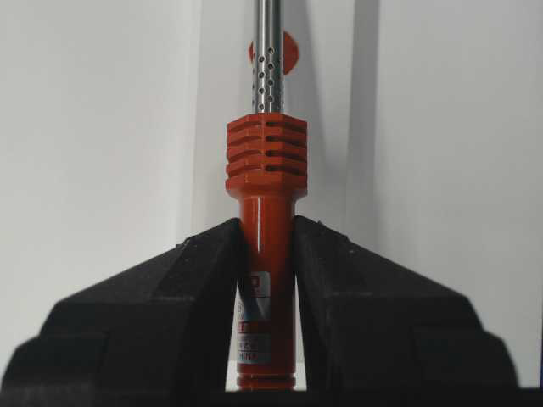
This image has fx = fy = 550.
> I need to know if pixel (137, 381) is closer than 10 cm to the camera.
Yes.
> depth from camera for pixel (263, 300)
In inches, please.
It's 5.8 in away.
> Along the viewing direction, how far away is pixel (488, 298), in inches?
Around 8.5 in.
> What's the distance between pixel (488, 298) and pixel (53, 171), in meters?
I get 0.175 m.
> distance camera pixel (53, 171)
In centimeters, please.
Close to 21.1 cm.
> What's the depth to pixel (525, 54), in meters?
0.220 m.
